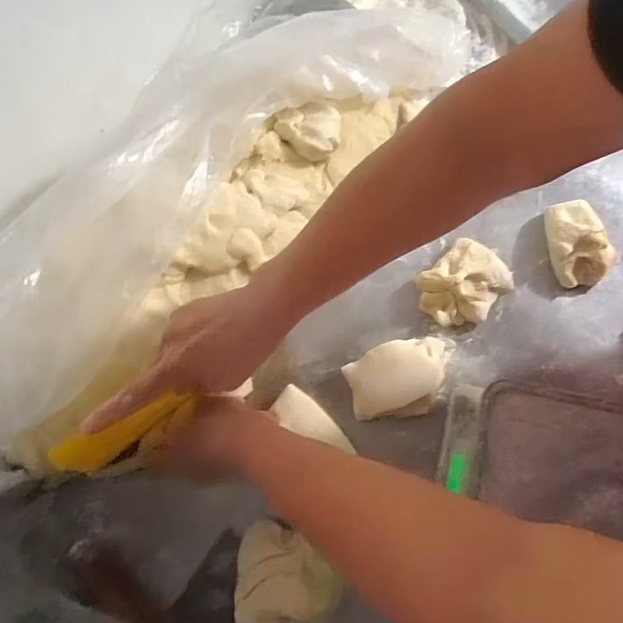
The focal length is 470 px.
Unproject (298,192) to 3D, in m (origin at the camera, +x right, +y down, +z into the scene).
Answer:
(-0.011, -0.126, 0.483)

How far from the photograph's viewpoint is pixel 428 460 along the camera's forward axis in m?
0.45

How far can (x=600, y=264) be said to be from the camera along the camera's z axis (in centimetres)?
43.8

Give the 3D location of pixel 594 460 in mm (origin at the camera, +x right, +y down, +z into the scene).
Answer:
(207, 109, 329)

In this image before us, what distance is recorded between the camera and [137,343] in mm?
458

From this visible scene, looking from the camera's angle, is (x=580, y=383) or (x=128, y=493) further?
(x=128, y=493)

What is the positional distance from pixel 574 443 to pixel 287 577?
25.3 centimetres

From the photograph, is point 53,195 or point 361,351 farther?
point 361,351

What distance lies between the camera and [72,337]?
1.480 feet

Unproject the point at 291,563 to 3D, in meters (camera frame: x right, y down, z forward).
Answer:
(-0.010, 0.202, 0.430)

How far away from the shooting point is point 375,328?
20.04 inches

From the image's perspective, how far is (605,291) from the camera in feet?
1.49

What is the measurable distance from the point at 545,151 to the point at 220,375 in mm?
284

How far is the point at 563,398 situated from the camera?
1.107 ft

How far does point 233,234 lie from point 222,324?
13.5 cm

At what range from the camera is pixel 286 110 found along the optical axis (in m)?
0.50

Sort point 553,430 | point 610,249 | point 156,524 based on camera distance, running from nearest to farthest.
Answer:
point 553,430 < point 610,249 < point 156,524

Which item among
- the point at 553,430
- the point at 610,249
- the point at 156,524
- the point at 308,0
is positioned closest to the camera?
the point at 553,430

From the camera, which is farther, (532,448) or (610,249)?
(610,249)

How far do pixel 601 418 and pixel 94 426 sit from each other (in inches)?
14.63

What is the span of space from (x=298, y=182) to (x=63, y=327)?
24.2 centimetres

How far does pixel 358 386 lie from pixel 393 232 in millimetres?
193

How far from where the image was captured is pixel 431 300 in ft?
1.57
